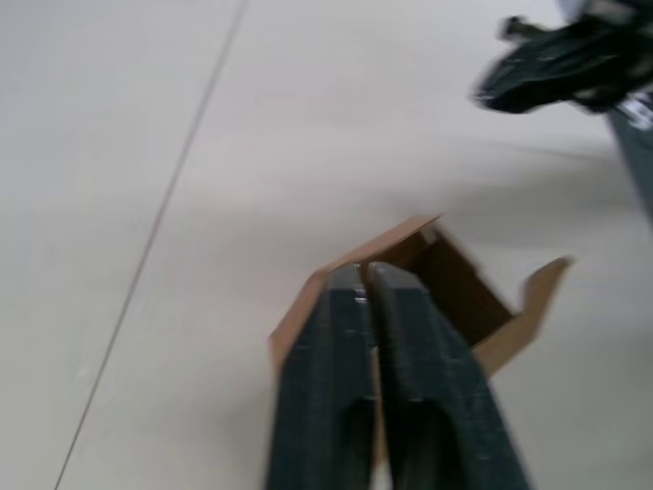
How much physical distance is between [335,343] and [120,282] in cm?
26.8

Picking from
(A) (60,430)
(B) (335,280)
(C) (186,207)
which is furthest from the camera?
(C) (186,207)

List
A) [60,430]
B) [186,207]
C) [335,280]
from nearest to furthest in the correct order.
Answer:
1. [335,280]
2. [60,430]
3. [186,207]

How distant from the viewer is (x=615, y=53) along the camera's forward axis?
7.29 inches

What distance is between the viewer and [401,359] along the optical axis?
64mm

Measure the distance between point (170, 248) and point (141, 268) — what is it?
2.5 cm

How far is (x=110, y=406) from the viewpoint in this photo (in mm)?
240

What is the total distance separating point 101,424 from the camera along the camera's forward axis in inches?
9.24

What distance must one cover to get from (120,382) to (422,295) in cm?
23.9

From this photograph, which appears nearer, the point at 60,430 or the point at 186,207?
the point at 60,430

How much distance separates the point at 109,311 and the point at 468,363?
0.273 m

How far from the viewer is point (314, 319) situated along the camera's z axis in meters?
0.072

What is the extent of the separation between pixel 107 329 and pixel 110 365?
26 millimetres

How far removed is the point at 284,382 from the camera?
6.1 cm

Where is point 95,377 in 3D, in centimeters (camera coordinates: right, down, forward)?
(-14.5, 8.3, 25.0)

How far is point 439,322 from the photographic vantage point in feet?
0.228

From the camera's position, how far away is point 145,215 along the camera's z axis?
320 mm

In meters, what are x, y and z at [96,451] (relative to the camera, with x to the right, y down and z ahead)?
(-0.131, 0.118, 0.227)

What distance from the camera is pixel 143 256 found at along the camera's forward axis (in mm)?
299

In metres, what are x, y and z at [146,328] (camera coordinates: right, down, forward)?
(-0.120, 0.056, 0.268)

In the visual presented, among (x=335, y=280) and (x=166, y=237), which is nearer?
(x=335, y=280)

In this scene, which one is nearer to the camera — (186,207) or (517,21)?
(517,21)
